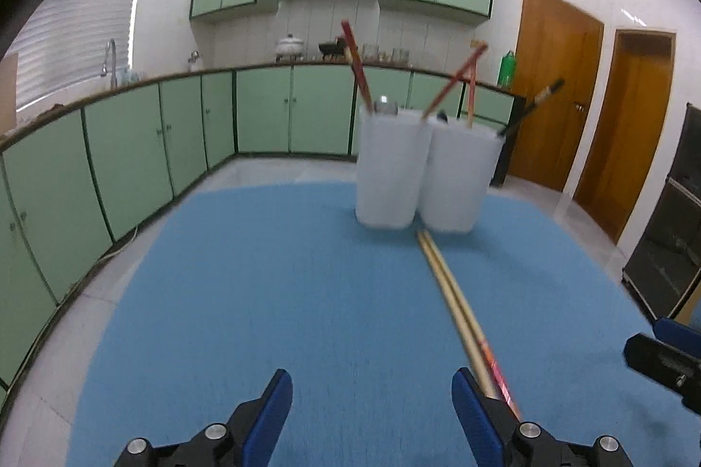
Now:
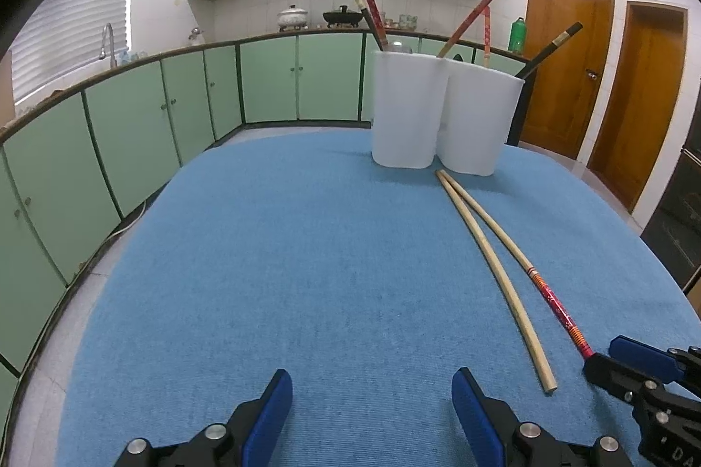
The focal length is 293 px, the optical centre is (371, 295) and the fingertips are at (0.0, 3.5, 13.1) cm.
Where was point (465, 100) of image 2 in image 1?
[446, 162]
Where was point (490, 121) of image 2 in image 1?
[470, 181]
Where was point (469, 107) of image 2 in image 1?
[450, 168]
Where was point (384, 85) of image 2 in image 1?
[369, 148]
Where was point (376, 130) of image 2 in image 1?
[361, 188]
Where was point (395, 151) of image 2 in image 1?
[377, 211]
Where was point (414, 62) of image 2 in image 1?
[398, 128]
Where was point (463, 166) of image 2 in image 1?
[442, 223]
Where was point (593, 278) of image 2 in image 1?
[562, 334]
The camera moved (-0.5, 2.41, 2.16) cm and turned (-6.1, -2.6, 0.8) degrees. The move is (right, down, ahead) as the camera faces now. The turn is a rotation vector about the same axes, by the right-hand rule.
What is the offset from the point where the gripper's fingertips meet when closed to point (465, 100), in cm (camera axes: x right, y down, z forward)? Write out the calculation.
In image 1: (446, 162)
Lens distortion: too large to triangulate
Estimated depth ~ 22.2 cm
Right of the camera ~ 8.9 cm
Down from the camera ~ -18.4 cm
From the fingertips = (right, down, depth) - fingertips = (8.9, -18.4, 22.2) - (0.0, 3.5, 13.1) = (8.9, -21.9, 9.1) cm
Between the fingers? no
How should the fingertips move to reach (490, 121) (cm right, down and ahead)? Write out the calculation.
In image 1: (470, 181)
Lens distortion: too large to triangulate
Estimated depth ~ 23.5 cm
Right of the camera ~ 11.8 cm
Down from the camera ~ -17.2 cm
From the fingertips = (right, down, depth) - fingertips = (11.8, -17.2, 23.5) - (0.0, 3.5, 13.1) = (11.8, -20.7, 10.4) cm
Between the fingers? no
